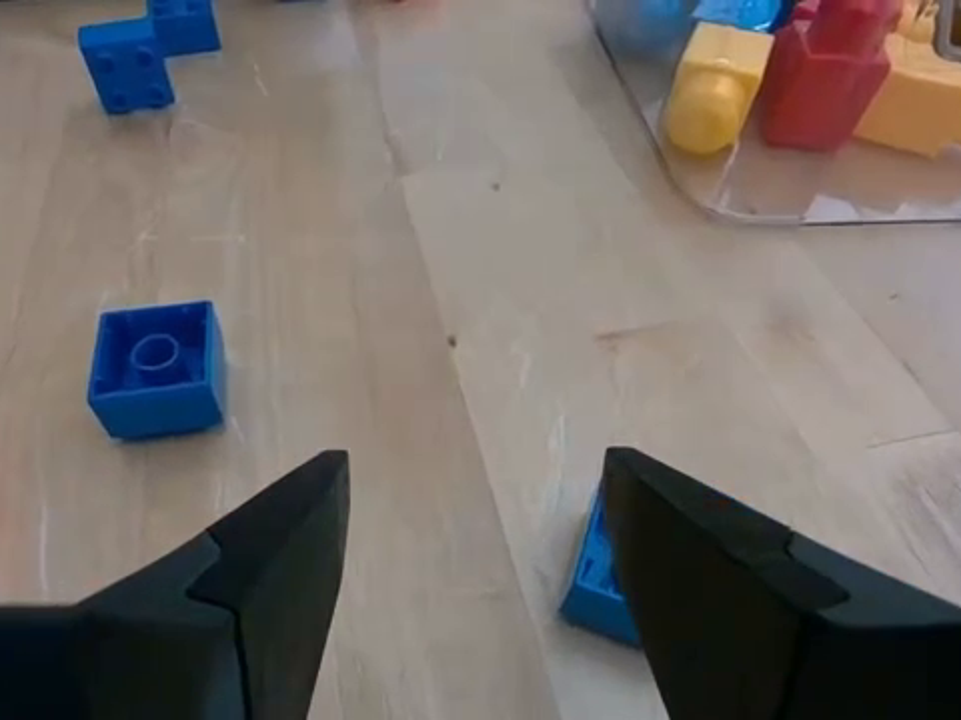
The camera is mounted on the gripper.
Operator: If the camera image were accidentally flipped horizontally twice, which side of the gripper would the blue block seen at <157, 365> be on, left or right?
Robot: left
Operator: Nudging the blue block seen at <157, 365> sideways with fingers on its right side in the camera's view: toward the gripper or away from the gripper?
Robot: away from the gripper
